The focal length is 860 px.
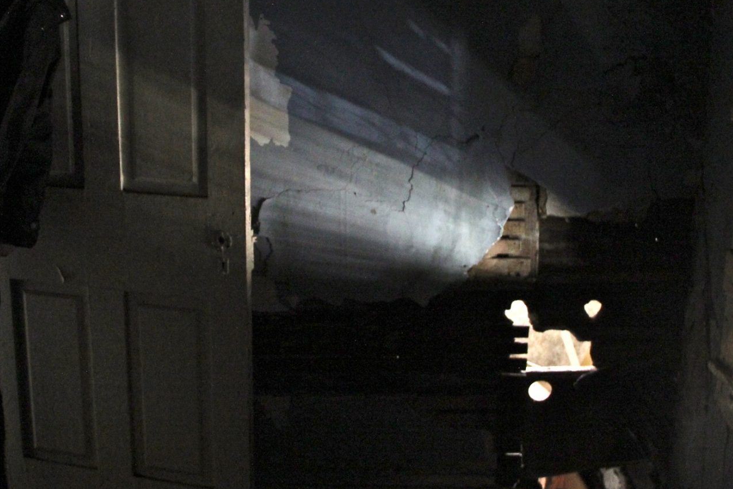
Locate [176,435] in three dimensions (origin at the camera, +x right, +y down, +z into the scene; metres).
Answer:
(-0.52, 0.52, 2.34)

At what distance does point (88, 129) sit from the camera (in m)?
2.18

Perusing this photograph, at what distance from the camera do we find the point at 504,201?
2469 mm

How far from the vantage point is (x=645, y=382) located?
2.64 meters

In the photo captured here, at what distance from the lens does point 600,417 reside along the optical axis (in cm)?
268

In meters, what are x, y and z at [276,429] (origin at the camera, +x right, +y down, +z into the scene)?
(-0.27, 0.56, 2.62)

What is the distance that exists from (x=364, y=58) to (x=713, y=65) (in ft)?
3.12

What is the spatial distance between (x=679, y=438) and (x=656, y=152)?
0.83m

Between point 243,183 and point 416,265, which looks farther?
point 416,265

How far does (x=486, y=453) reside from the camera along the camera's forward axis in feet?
8.73

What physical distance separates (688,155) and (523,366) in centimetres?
77

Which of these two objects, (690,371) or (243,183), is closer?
(243,183)

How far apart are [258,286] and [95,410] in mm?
569

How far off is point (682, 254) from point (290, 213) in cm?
115

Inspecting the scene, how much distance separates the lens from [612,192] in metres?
2.47

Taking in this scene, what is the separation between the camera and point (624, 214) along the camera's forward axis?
98.1 inches

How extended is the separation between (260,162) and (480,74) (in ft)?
2.18

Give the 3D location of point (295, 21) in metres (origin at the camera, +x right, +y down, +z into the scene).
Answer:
(-0.19, -0.61, 2.32)

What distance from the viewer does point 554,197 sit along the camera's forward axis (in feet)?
8.10

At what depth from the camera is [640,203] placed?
2.48 m
